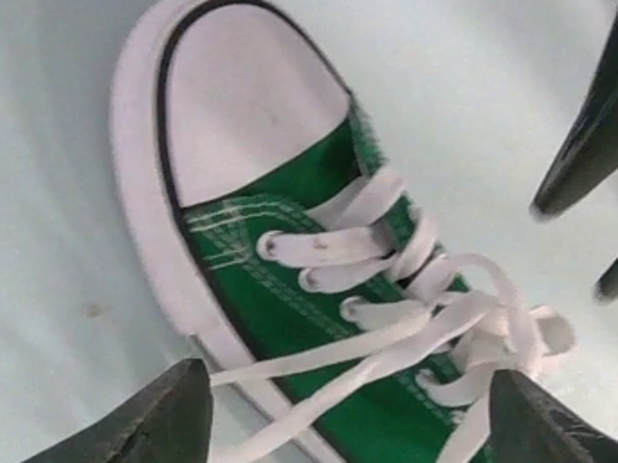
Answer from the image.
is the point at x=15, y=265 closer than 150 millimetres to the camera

no

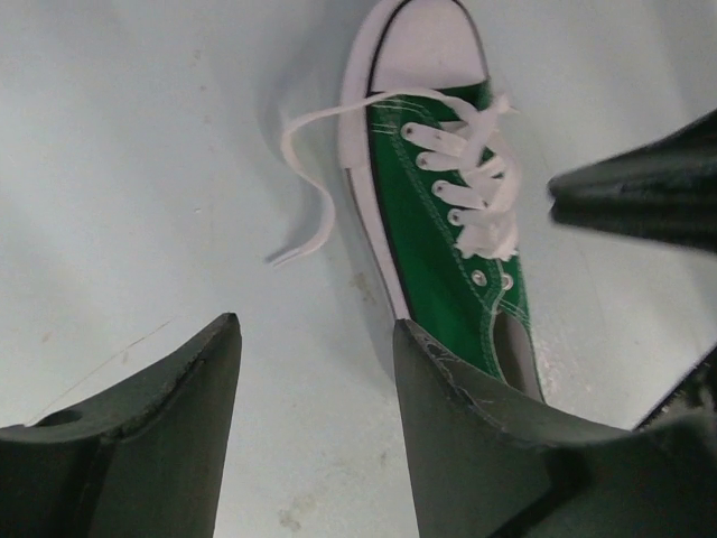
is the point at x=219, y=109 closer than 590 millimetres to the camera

yes

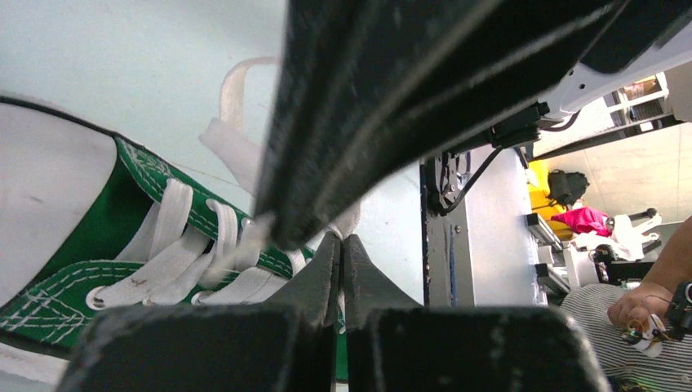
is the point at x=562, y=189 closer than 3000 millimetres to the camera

no

